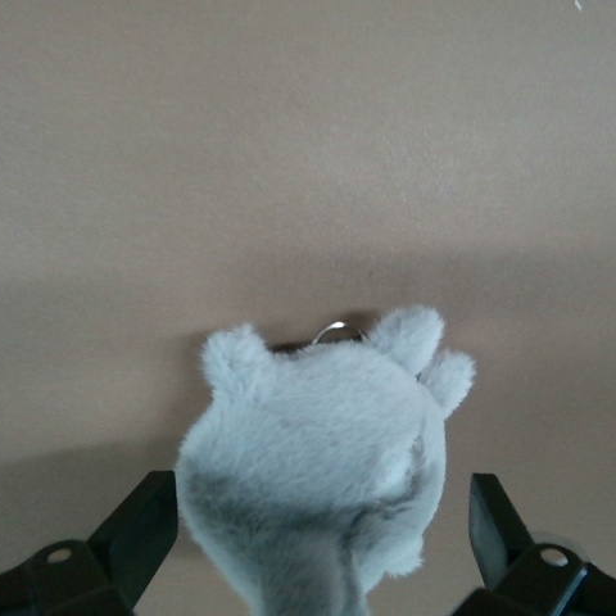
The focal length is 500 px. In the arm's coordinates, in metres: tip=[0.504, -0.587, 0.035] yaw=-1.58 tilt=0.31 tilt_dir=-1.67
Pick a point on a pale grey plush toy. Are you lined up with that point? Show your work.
Pale grey plush toy: at (312, 462)
Where the gripper would land: (323, 501)
Gap right in the image ≈ -0.007 m
Gap up in the image ≈ 0.022 m
Image right, in the arm's axes = (cos(yaw), sin(yaw)) = (cos(-1.58), sin(-1.58)) = (-0.009, -1.000)
Image up, in the arm's axes = (-sin(yaw), cos(yaw)) = (1.000, -0.009)
Move = gap right × image right + gap up × image up = -0.007 × (-0.009, -1.000) + 0.022 × (1.000, -0.009) = (0.022, 0.007) m
Target = tip + move = (0.504, -0.587) + (0.022, 0.007) = (0.526, -0.580) m
Length of the move = √(0.022² + 0.007²) = 0.023 m
Lined up (within 0.02 m)? 0.023 ≥ 0.02, so no
